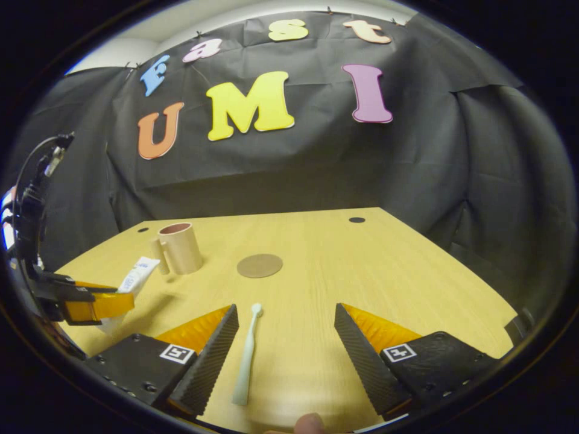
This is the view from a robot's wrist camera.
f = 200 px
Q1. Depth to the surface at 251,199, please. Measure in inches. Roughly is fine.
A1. 29 inches

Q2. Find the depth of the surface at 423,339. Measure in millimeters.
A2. 62 millimeters

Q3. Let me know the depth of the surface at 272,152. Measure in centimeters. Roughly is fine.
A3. 66 centimeters

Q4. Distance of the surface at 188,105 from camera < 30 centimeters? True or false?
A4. False

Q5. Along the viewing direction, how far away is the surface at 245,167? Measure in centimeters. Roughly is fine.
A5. 69 centimeters

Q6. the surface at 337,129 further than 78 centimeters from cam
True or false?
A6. False

